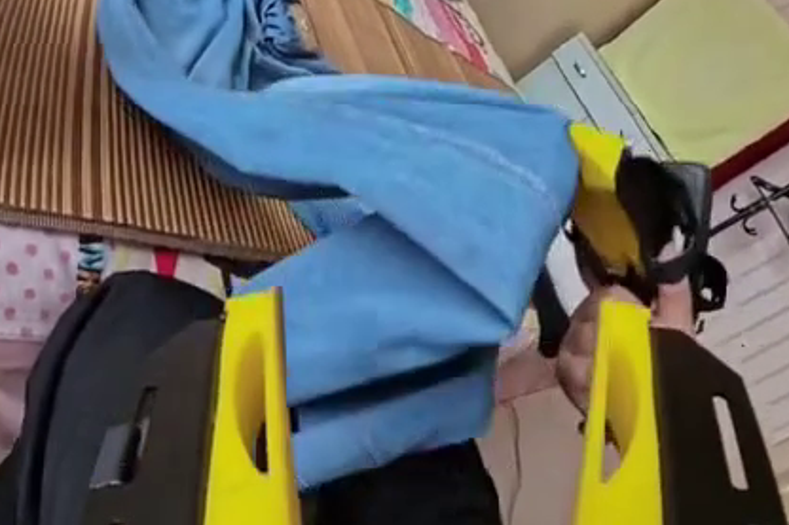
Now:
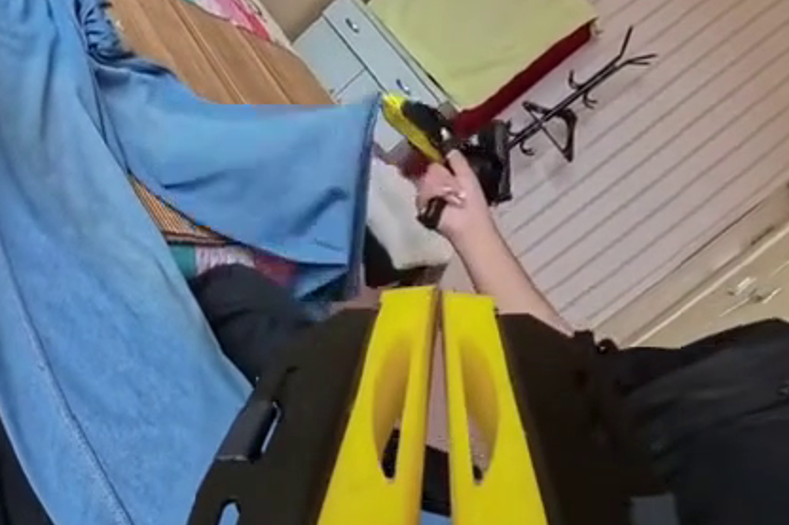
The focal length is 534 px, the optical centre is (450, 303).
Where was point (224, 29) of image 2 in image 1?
[438, 52]
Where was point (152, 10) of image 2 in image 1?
[357, 19]
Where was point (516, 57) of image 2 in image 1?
[749, 126]
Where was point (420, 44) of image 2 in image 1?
[648, 99]
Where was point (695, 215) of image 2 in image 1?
out of view
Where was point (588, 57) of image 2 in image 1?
out of view
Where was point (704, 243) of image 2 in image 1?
out of view
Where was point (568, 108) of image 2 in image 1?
out of view
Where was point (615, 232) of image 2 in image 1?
out of view
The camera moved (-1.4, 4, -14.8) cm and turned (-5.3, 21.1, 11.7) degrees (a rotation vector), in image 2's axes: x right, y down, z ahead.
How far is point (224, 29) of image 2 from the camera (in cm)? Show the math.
In image 1: (438, 52)
Lens distortion: too large to triangulate
Depth by eye: about 126.1 cm
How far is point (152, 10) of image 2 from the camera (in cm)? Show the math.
In image 1: (357, 19)
Lens distortion: too large to triangulate
Depth by eye: about 93.7 cm
